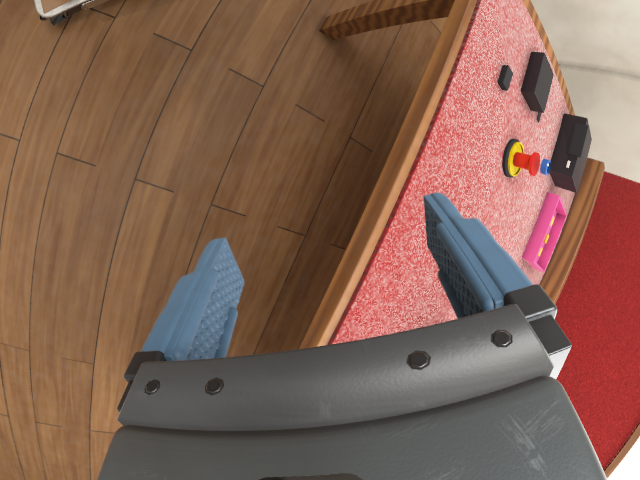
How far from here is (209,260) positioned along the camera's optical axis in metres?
0.135

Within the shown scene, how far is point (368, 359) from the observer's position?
6.1 centimetres

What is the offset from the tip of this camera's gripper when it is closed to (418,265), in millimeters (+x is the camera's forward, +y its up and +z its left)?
(436, -48, -183)

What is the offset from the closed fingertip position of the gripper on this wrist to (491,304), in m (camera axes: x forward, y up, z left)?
(-0.076, -0.017, -0.043)

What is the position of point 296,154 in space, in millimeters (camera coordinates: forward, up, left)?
(1167, 318, 87)

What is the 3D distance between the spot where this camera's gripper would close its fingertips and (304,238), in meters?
1.170

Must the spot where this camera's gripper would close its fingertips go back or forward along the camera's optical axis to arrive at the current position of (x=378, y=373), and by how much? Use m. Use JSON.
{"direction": "back", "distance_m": 0.096}

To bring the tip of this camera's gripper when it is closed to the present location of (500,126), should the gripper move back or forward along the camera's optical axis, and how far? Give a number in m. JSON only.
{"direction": "forward", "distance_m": 0.443}

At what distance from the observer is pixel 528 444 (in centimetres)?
3.5

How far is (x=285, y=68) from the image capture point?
1017 millimetres

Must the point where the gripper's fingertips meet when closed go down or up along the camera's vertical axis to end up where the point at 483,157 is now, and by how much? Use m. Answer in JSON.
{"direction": "up", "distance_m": 0.172}

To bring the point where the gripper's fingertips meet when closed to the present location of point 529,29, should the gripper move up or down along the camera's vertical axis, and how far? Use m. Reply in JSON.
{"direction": "up", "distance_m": 0.523}

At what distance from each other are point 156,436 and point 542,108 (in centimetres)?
88.7

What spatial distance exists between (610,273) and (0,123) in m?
2.335

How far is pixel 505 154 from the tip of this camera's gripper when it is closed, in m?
0.664

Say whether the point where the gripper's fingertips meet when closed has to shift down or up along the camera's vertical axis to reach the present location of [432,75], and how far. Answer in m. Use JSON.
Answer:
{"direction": "up", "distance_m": 0.284}

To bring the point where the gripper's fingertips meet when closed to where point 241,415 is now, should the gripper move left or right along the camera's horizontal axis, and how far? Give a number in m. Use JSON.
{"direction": "left", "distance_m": 0.019}

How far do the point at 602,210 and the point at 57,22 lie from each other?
217.9cm

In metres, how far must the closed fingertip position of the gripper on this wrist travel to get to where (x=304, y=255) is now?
1.203

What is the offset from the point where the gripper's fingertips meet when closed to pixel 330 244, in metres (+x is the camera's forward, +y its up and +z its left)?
(1.253, -0.019, -0.042)
